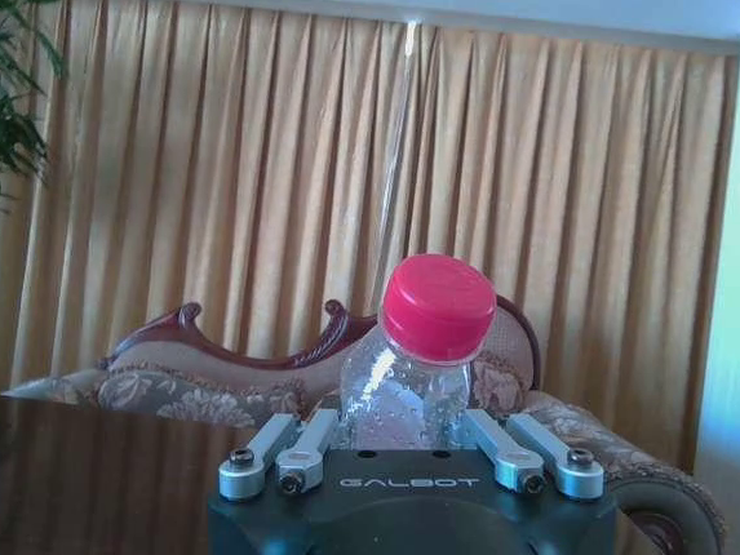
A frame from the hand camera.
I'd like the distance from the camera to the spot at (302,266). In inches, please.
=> 98.0
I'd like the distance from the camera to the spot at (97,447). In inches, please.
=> 24.8
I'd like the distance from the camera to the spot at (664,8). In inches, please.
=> 79.8
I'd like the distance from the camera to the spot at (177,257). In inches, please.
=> 100.2
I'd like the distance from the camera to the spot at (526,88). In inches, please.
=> 99.8
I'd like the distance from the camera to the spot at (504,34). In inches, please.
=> 100.0
